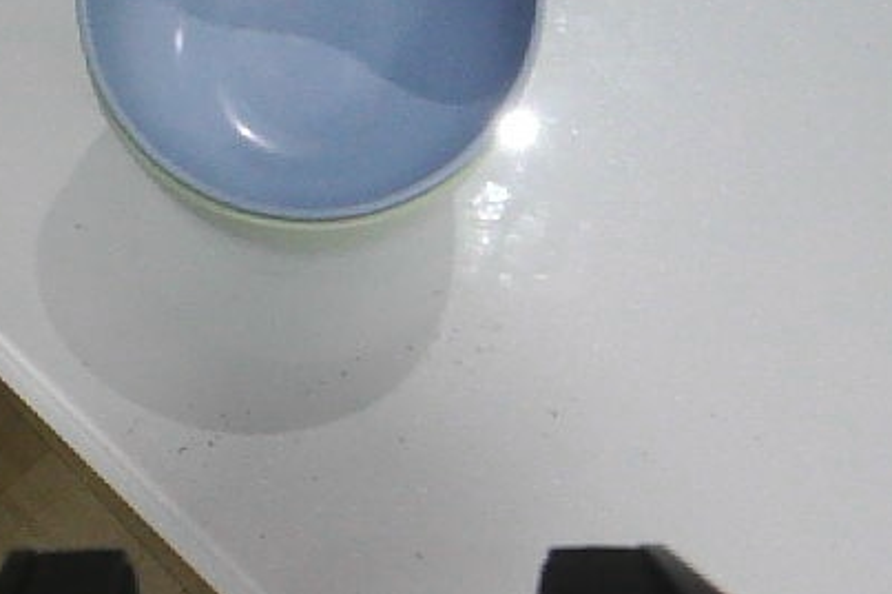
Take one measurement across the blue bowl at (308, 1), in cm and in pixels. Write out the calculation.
True span ≈ 13.3 cm
Edges: (80, 25), (534, 25)
Span in the image = 534 − 80 = 454 px
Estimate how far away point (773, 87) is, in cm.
39.8
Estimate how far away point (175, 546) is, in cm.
33.9
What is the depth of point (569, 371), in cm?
35.8
